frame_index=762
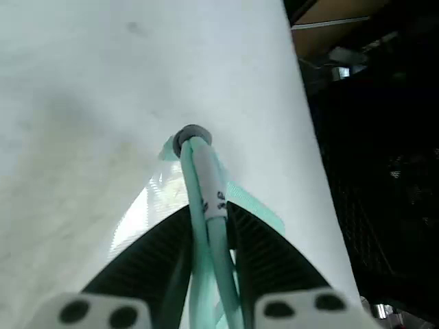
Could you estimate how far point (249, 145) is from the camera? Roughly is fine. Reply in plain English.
Somewhere near 36 cm.

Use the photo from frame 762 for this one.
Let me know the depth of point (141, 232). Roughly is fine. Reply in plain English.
Around 29 cm.

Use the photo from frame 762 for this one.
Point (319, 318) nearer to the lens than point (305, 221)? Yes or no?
yes

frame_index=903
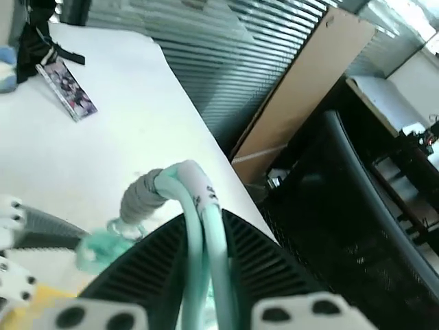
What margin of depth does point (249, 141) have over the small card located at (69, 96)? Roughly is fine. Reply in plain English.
That's about 77 cm.

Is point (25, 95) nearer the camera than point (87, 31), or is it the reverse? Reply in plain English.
That's point (25, 95).

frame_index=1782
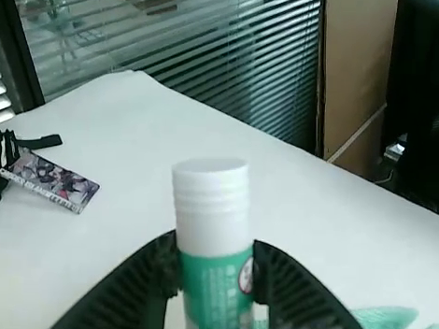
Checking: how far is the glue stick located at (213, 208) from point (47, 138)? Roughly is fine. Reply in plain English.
~52 cm

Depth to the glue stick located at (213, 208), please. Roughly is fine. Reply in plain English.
12 cm.

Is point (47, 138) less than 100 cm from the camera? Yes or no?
yes

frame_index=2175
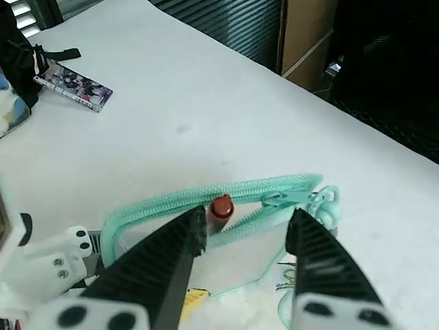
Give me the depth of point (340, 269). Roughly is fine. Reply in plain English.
Looks like 9 cm.

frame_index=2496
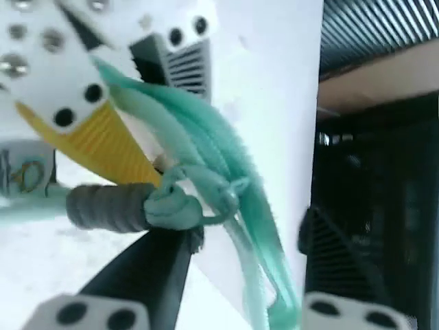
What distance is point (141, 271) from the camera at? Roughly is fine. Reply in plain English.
9 cm or so.

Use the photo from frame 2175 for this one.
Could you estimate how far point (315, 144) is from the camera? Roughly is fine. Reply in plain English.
The depth is 46 cm.

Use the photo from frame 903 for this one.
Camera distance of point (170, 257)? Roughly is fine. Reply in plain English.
10 cm.

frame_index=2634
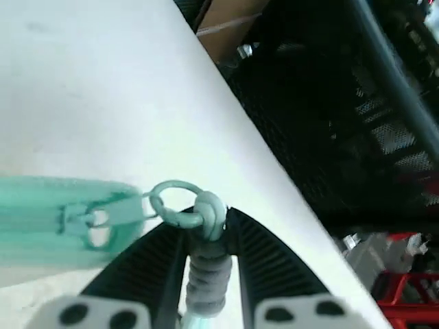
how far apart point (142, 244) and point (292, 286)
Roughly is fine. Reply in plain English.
Just about 5 cm.

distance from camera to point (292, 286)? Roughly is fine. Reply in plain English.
Looks like 9 cm.

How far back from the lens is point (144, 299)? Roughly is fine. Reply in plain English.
Depth: 8 cm.

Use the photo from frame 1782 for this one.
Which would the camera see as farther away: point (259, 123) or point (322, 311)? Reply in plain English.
Point (259, 123) is the farther one.

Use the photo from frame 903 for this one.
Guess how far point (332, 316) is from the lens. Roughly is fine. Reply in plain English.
Around 7 cm.

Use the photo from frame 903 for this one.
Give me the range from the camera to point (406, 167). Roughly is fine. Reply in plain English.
About 123 cm.

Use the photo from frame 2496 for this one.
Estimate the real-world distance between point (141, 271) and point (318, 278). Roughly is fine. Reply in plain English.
Looks like 5 cm.

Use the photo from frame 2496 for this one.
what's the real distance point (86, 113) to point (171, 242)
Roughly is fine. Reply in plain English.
My estimate is 5 cm.

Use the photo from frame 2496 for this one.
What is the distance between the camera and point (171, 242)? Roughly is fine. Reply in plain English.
Roughly 11 cm from the viewpoint.

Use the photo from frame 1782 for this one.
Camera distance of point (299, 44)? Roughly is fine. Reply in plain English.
I'd estimate 111 cm.

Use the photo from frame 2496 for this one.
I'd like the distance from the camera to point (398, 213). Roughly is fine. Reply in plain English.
The depth is 50 cm.

